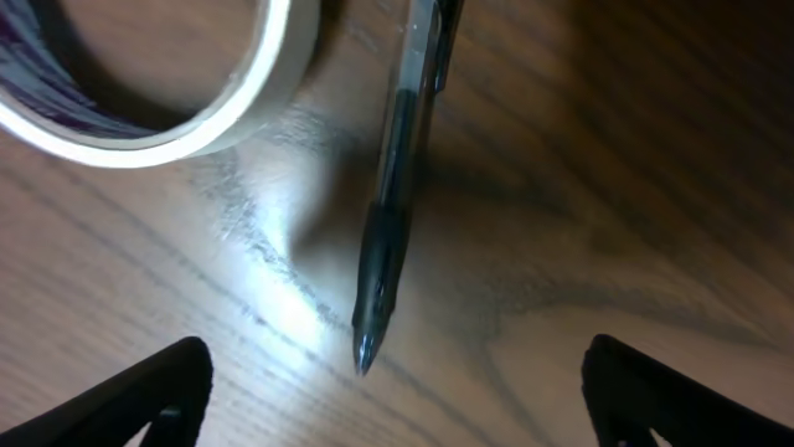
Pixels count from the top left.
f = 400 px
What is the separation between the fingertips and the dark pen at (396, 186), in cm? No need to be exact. Roughly 5 centimetres
